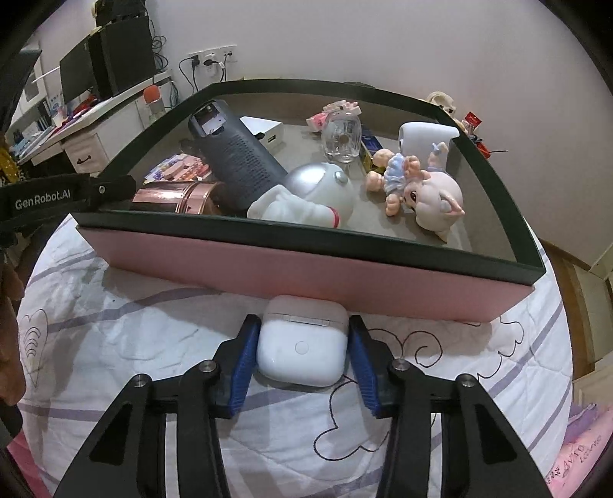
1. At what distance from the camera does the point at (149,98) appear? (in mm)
629 mm
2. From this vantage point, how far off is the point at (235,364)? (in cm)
8 cm
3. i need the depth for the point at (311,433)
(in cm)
9 cm
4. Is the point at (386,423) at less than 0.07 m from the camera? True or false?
false
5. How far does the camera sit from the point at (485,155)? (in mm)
648 mm
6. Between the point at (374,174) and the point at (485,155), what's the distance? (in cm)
90 cm
